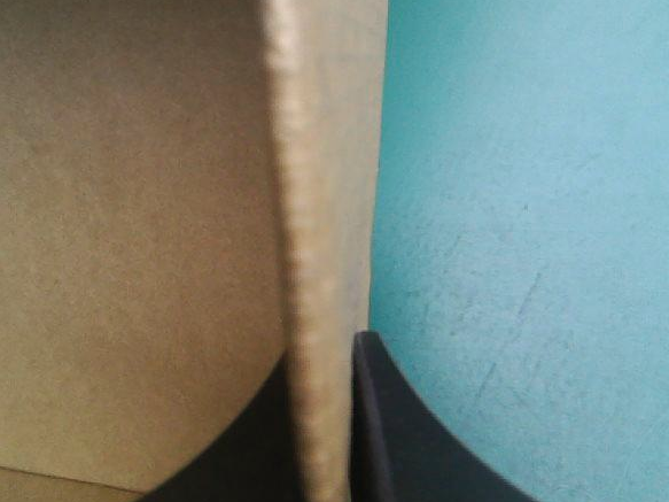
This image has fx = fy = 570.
Relative to the camera, pixel 584,347 sits at a depth of twelve inches.
The scene depth at pixel 195,471 is three inches.
Given pixel 664,109 and pixel 286,469, the farther one from the lens is pixel 664,109.
From where the picture was taken, pixel 570,238 is about twelve inches away.
